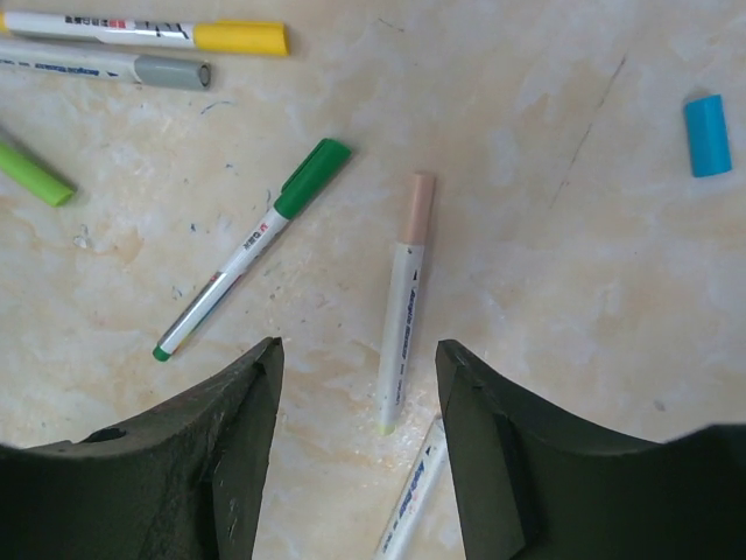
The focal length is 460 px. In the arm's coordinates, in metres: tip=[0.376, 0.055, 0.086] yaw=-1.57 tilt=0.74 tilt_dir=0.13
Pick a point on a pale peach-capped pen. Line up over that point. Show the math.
Pale peach-capped pen: at (415, 230)
Spot straight below the gripper: (381, 306)
Offset right in the image ~ 0.016 m
Offset up in the image ~ 0.036 m
Image right, in the arm's axes = (cos(yaw), sin(yaw)) = (cos(-1.57), sin(-1.57)) = (0.001, -1.000)
Image up, in the arm's axes = (-sin(yaw), cos(yaw)) = (1.000, 0.001)
Move = offset right * image right + offset up * image up = 0.016 * (0.001, -1.000) + 0.036 * (1.000, 0.001) = (0.036, -0.016) m
Goal = tip + move = (0.376, 0.055) + (0.036, -0.016) = (0.412, 0.039) m
Length of the move = sqrt(0.036**2 + (-0.016)**2) = 0.039 m
Lined up before moving (within 0.02 m)? 0.039 >= 0.02, so no
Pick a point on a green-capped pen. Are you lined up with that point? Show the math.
Green-capped pen: at (315, 174)
Spot straight below the gripper: (381, 306)
Offset right in the image ~ -0.029 m
Offset up in the image ~ 0.060 m
Image right, in the arm's axes = (cos(yaw), sin(yaw)) = (cos(-1.57), sin(-1.57)) = (0.001, -1.000)
Image up, in the arm's axes = (-sin(yaw), cos(yaw)) = (1.000, 0.001)
Move = offset right * image right + offset up * image up = -0.029 * (0.001, -1.000) + 0.060 * (1.000, 0.001) = (0.060, 0.029) m
Goal = tip + move = (0.376, 0.055) + (0.060, 0.029) = (0.436, 0.084) m
Length of the move = sqrt(0.060**2 + 0.029**2) = 0.067 m
Lined up (within 0.02 m)? 0.067 >= 0.02, so no
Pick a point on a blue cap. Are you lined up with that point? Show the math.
Blue cap: at (708, 148)
Spot straight below the gripper: (381, 306)
Offset right in the image ~ 0.131 m
Offset up in the image ~ 0.070 m
Image right, in the arm's axes = (cos(yaw), sin(yaw)) = (cos(-1.57), sin(-1.57)) = (0.001, -1.000)
Image up, in the arm's axes = (-sin(yaw), cos(yaw)) = (1.000, 0.001)
Move = offset right * image right + offset up * image up = 0.131 * (0.001, -1.000) + 0.070 * (1.000, 0.001) = (0.070, -0.131) m
Goal = tip + move = (0.376, 0.055) + (0.070, -0.131) = (0.446, -0.076) m
Length of the move = sqrt(0.070**2 + (-0.131)**2) = 0.149 m
Lined up (within 0.02 m)? 0.149 >= 0.02, so no
